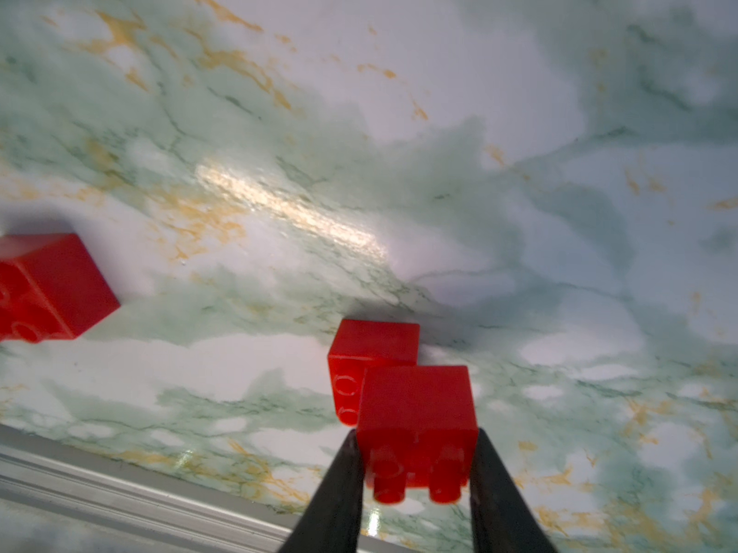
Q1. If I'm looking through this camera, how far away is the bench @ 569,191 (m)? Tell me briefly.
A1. Estimated at 0.087 m.

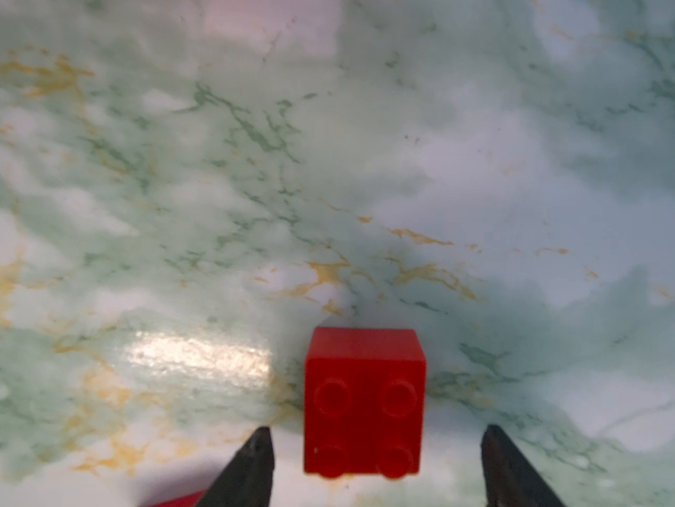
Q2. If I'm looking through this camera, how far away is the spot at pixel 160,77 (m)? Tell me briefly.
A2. Estimated at 0.101 m.

